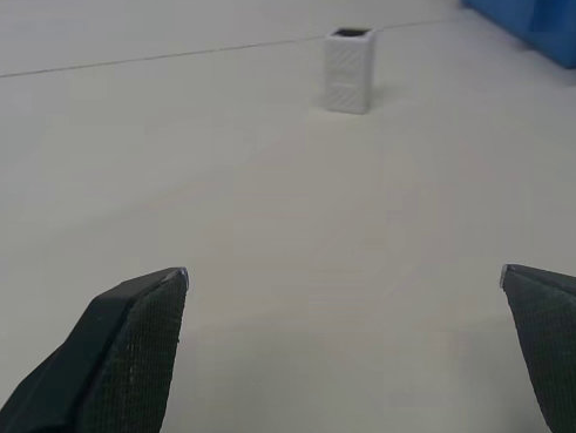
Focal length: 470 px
What's farther from the viewpoint: pixel x=453, y=403 or pixel x=82, y=369?
pixel x=453, y=403

Ranking pixel x=28, y=415 and pixel x=155, y=342 by distance from the camera, which comes out farther?
pixel x=155, y=342

Between pixel x=453, y=403 and pixel x=571, y=61, how far is it? (in inches) Number only.
8.7

i need the depth for pixel x=147, y=380
(in inches) Number only.
3.0

Ranking pixel x=571, y=61 and pixel x=130, y=359 by distance from the camera, which comes out farther?
pixel x=571, y=61

